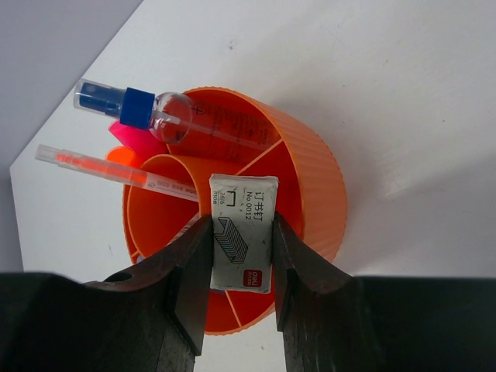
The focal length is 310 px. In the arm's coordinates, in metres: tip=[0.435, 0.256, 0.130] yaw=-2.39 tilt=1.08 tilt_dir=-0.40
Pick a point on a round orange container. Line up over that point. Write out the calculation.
Round orange container: at (312, 203)
Spot straight below the gripper: (242, 222)
Offset right in the picture ≈ 0.025 m
Offset up in the picture ≈ 0.009 m
Picture right, in the arm's axes = (cos(yaw), sin(yaw)) = (cos(-2.39), sin(-2.39)) = (-0.731, -0.683)
Picture up, in the arm's axes = (-sin(yaw), cos(yaw)) = (0.683, -0.731)
Move = offset right · picture right + offset up · picture up = 0.025 · (-0.731, -0.683) + 0.009 · (0.683, -0.731) = (-0.012, -0.024) m
Target = tip + move = (0.435, 0.256) + (-0.012, -0.024) = (0.423, 0.232) m
Length of the move = √((-0.012)² + (-0.024)²) = 0.027 m
Already lined up (within 0.02 m)? 0.027 ≥ 0.02, so no
